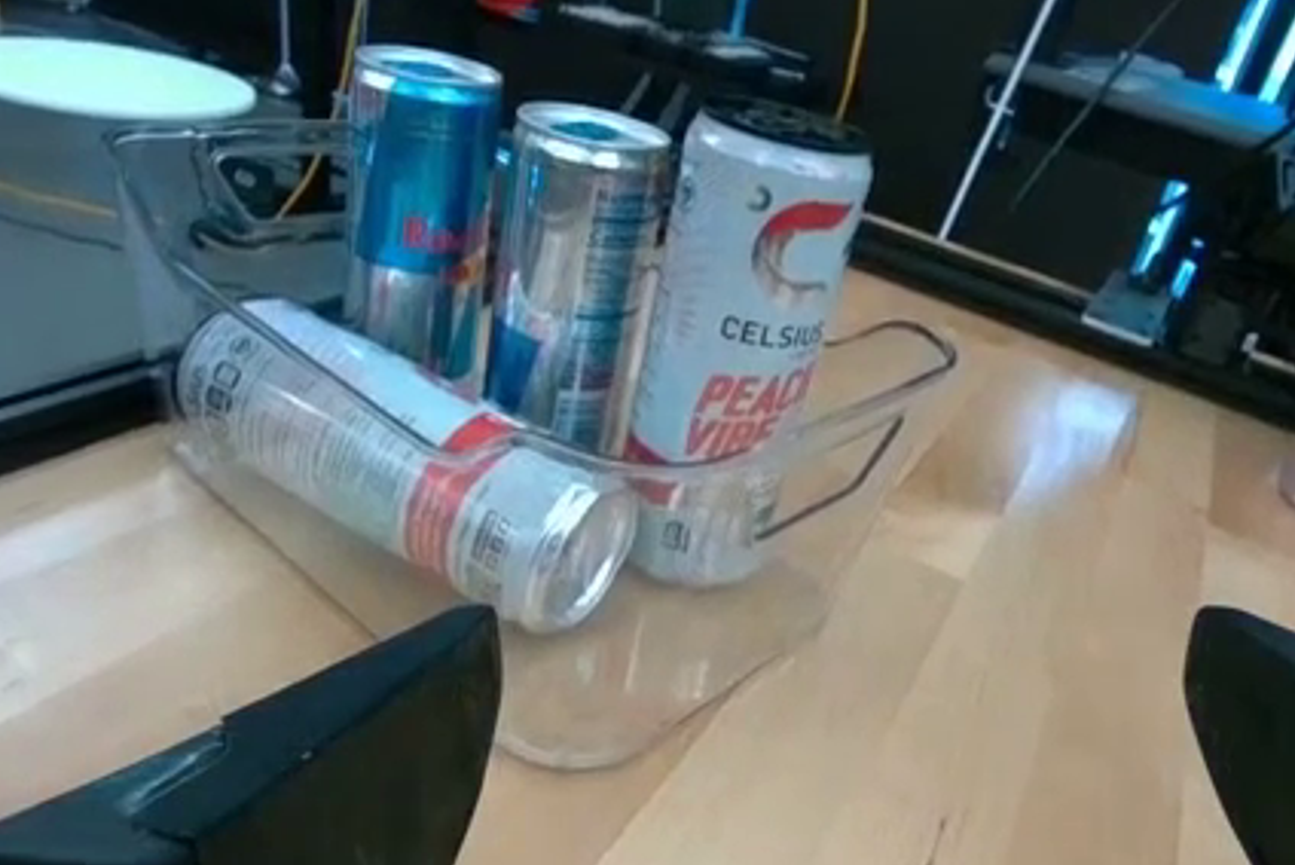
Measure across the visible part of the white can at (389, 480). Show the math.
Real span ~ 5.4 cm
Opposite edges: (359, 534), (444, 386)
Apparent span = sqrt((444 - 359)**2 + (534 - 386)**2) = 171 px
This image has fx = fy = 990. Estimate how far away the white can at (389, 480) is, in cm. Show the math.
Distance from the camera = focal length * real span / apparent span = 990 * 5.4 / 171 = 31.3 cm
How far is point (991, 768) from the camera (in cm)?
32.1
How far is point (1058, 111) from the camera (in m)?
1.015
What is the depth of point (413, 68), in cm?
35.0
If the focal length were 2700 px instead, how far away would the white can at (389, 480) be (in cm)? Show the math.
Distance from the camera = focal length * real span / apparent span = 2700 * 5.4 / 171 = 85.3 cm
